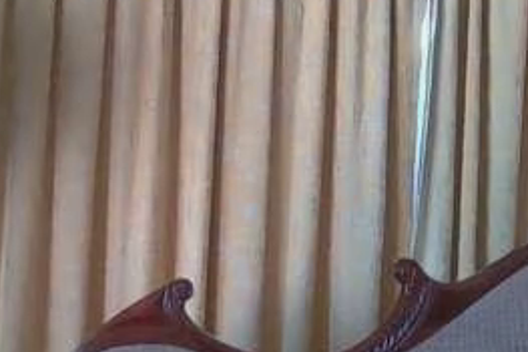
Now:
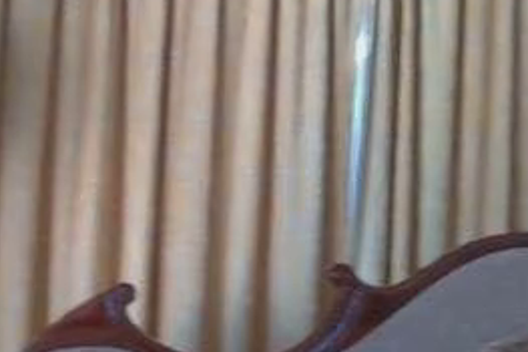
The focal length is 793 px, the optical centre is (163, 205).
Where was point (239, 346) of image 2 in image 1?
[300, 345]
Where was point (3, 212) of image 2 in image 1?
[57, 206]
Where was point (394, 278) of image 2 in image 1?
[461, 274]
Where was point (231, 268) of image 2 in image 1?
[291, 262]
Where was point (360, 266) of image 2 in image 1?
[425, 261]
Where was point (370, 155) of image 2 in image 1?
[435, 145]
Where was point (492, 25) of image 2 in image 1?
out of view
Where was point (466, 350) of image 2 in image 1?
out of view
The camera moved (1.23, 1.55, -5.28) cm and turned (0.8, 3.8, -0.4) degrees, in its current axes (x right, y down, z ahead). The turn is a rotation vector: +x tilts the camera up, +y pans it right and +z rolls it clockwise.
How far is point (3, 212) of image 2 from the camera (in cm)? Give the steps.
Same point in image 1: (57, 206)
Lens distortion: small
With the camera's turn undone = (57, 206) rotated by (-0.8, -3.8, 0.4) degrees = (3, 216)
Disparity in y = 216 - 212 = 4 px, too small to triangulate
Depth ≈ 258.5 cm
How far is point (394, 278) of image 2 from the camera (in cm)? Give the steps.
Same point in image 1: (461, 274)
Lens distortion: small
With the camera's turn undone = (461, 274) rotated by (-0.8, -3.8, 0.4) degrees = (402, 285)
Disparity in x = 402 - 394 = 8 px, too small to triangulate
Depth ≈ 255.4 cm
